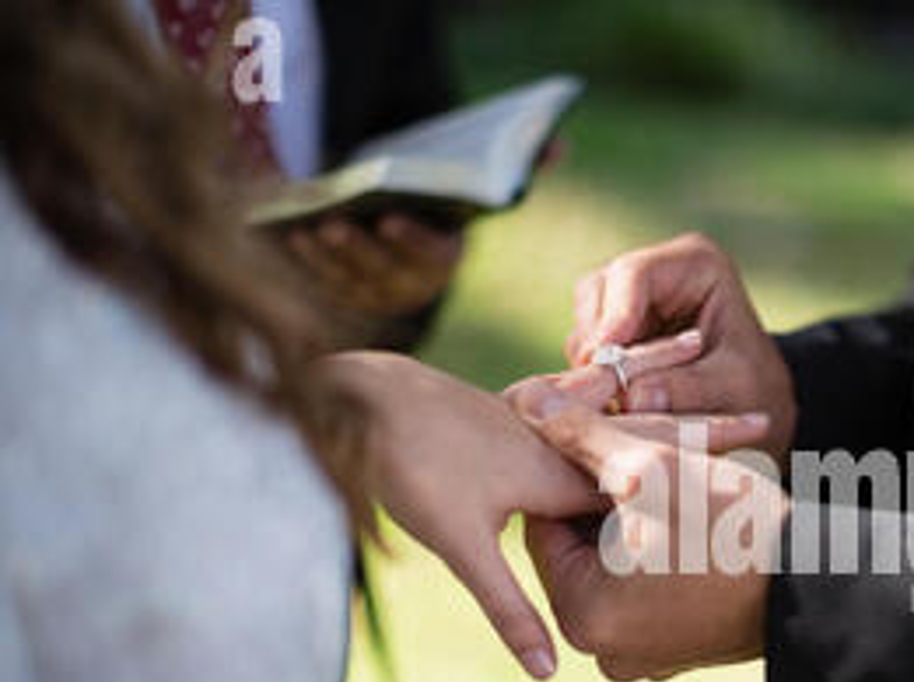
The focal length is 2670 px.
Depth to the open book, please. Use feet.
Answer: approximately 4.7 feet
